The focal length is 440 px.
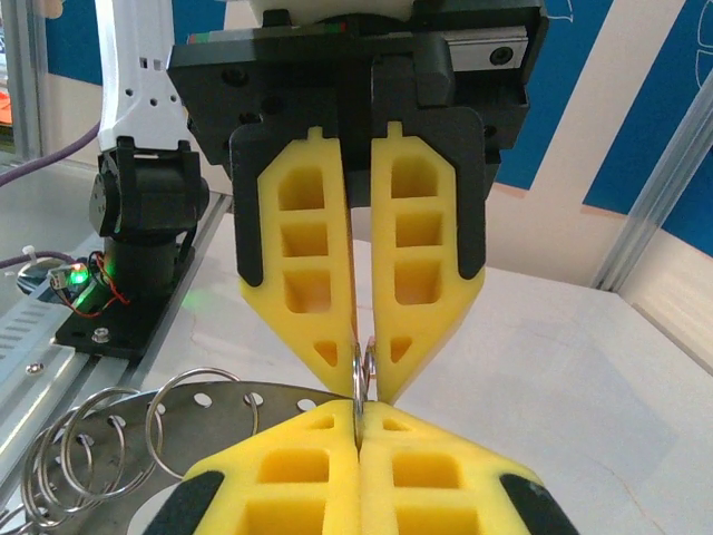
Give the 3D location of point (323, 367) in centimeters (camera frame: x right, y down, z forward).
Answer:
(-0.7, 2.3, 10.0)

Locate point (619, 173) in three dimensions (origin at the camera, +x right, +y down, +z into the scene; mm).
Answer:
(462, -164, 755)

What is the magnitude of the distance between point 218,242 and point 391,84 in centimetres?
50.6

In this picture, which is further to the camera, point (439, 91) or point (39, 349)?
point (39, 349)

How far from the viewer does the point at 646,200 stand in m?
0.773

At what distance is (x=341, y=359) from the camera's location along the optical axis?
100mm

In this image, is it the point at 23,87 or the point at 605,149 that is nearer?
the point at 23,87

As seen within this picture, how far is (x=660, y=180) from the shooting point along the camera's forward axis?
75.3 cm

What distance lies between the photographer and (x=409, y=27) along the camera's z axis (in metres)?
0.118

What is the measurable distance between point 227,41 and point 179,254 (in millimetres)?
401

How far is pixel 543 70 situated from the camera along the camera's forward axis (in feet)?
2.174

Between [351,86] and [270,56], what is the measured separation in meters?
0.022

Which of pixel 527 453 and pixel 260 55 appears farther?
pixel 527 453

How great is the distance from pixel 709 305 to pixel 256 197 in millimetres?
796

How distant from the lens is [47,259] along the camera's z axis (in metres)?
0.438

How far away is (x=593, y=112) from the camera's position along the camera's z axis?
0.700m

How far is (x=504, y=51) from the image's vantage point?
0.389ft

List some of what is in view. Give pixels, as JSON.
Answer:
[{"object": "keyring", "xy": [254, 410]}, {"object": "small ring", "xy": [362, 380]}]
